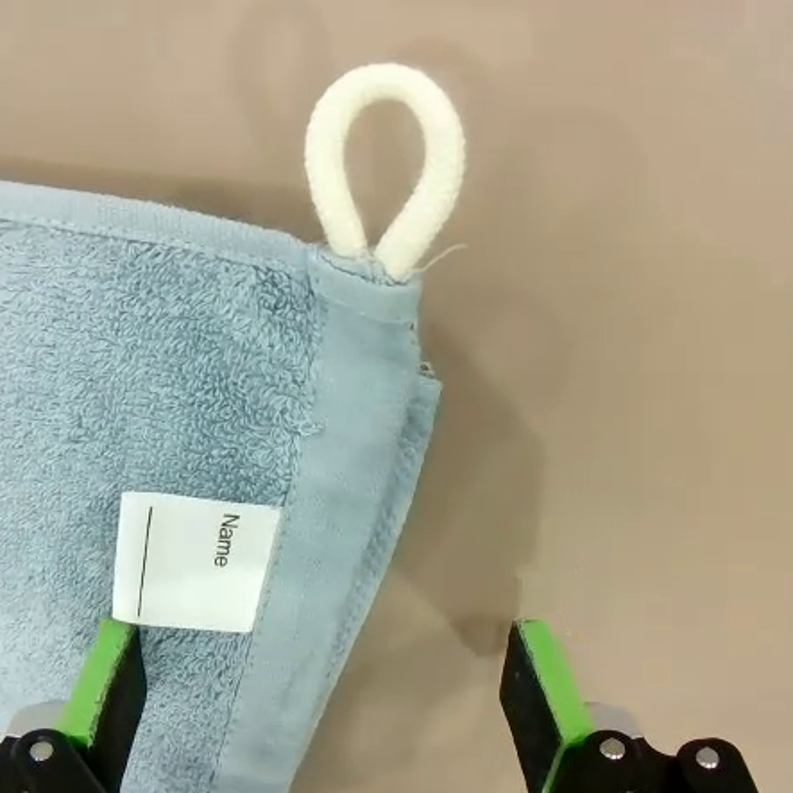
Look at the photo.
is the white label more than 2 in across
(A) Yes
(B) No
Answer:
(B)
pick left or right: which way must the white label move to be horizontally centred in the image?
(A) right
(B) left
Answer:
(A)
